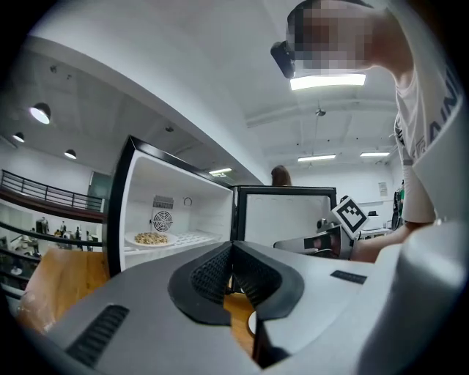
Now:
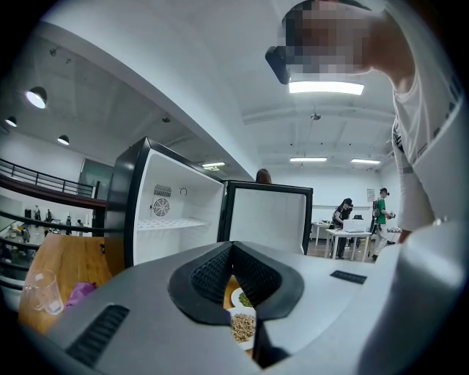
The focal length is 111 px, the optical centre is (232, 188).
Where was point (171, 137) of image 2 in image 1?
[177, 146]
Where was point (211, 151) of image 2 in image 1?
[217, 157]
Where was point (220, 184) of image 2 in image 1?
[229, 190]
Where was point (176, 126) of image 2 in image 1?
[180, 134]
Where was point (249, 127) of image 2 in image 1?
[253, 130]
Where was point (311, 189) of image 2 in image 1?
[333, 189]
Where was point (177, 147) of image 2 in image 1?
[183, 155]
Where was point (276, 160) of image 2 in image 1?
[284, 162]
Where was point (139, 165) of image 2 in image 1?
[122, 170]
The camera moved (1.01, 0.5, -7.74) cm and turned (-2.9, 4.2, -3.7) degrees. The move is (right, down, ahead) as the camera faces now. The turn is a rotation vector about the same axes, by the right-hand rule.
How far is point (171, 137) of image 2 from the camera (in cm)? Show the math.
Match in image 1: (177, 146)
Lens distortion: too large to triangulate
Estimated depth ≈ 328.9 cm
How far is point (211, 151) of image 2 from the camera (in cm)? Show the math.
Match in image 1: (217, 157)
Lens distortion: small
Corrected for the turn = (217, 157) rotated by (2.9, -4.2, 3.7) degrees = (211, 149)
Parallax in y = 149 - 151 = -2 px, too small to triangulate
Estimated depth ≈ 425.0 cm
